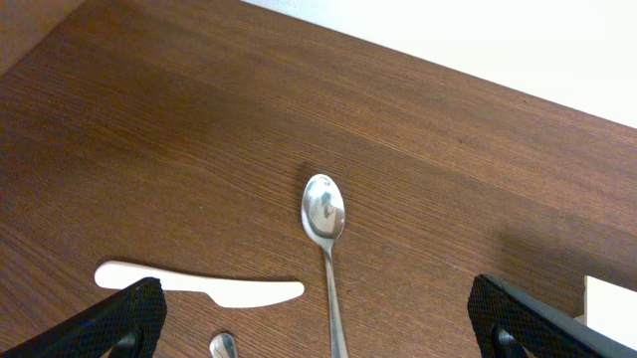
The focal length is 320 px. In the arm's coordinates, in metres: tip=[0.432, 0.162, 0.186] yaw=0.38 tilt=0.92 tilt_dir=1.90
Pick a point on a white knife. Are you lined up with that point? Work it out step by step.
White knife: pixel (235, 293)
Where the gripper would land if lowered vertically: (304, 325)
Error right in the image ~ -0.059 m
Error up in the image ~ 0.024 m
Image right, in the arm's axes = (cos(yaw), sin(yaw)) = (cos(0.38), sin(0.38)) = (0.929, 0.371)
Image up, in the arm's axes = (-sin(yaw), cos(yaw)) = (-0.371, 0.929)
Move = error right * image right + error up * image up = -0.059 * (0.929, 0.371) + 0.024 * (-0.371, 0.929) = (-0.064, 0.000) m
Target = tip + move = (0.432, 0.162) + (-0.064, 0.000) = (0.368, 0.162) m
Length of the move = sqrt((-0.064)**2 + 0.000**2) = 0.064 m
Lined up (within 0.02 m)? 0.064 >= 0.02, so no
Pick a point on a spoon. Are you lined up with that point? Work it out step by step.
Spoon: pixel (321, 205)
Where the gripper would land if lowered vertically: (304, 325)
Error right in the image ~ 0.014 m
Error up in the image ~ 0.099 m
Image right, in the arm's axes = (cos(yaw), sin(yaw)) = (cos(0.38), sin(0.38)) = (0.929, 0.371)
Image up, in the arm's axes = (-sin(yaw), cos(yaw)) = (-0.371, 0.929)
Move = error right * image right + error up * image up = 0.014 * (0.929, 0.371) + 0.099 * (-0.371, 0.929) = (-0.024, 0.097) m
Target = tip + move = (0.432, 0.162) + (-0.024, 0.097) = (0.408, 0.259) m
Length of the move = sqrt((-0.024)**2 + 0.097**2) = 0.100 m
Lined up (within 0.02 m)? 0.100 >= 0.02, so no
